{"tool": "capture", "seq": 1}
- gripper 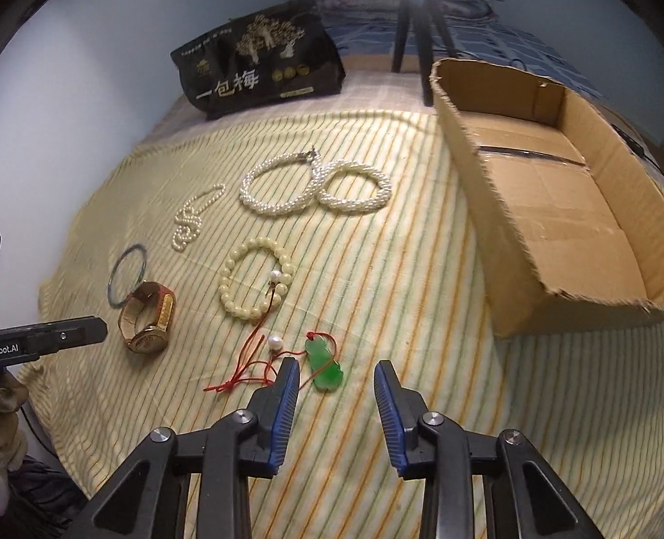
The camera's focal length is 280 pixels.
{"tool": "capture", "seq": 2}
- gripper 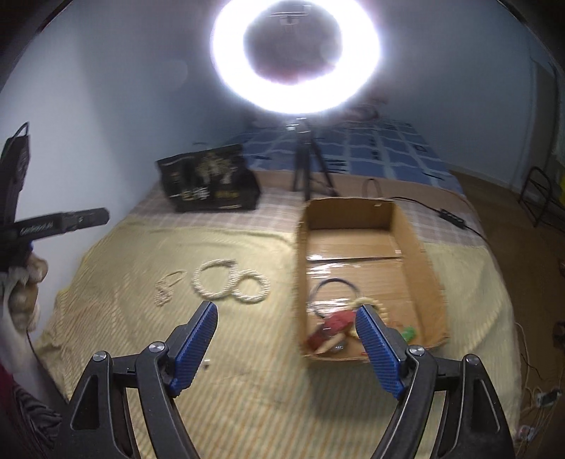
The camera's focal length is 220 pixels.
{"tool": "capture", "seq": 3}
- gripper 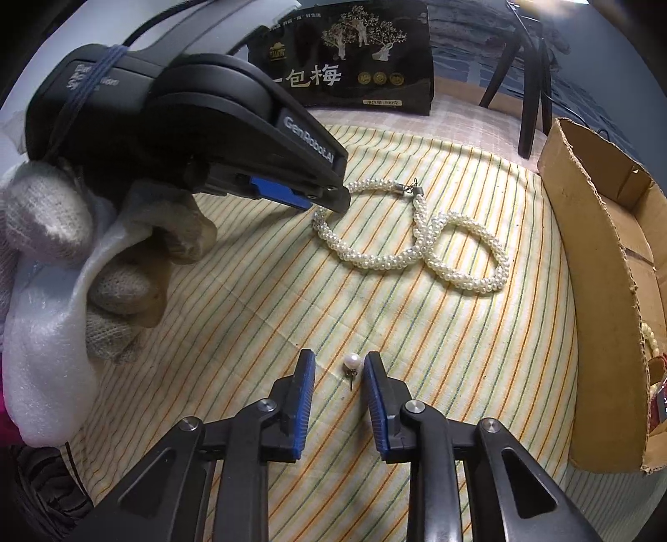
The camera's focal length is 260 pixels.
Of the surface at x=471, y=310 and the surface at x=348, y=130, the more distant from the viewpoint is the surface at x=348, y=130.
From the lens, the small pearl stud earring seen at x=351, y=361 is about 12 centimetres away.
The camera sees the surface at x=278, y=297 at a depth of 15 centimetres.
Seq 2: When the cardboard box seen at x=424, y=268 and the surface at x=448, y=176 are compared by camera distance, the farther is the surface at x=448, y=176.
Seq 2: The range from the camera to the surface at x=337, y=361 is 18 centimetres.
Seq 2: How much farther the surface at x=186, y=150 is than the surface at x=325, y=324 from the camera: 55 centimetres.
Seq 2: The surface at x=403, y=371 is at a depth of 6 centimetres.
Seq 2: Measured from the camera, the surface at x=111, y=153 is 44 centimetres away.
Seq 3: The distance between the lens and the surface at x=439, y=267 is 14 centimetres.
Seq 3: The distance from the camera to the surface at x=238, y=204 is 20 centimetres.
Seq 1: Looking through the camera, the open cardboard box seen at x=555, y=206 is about 16 centimetres away.
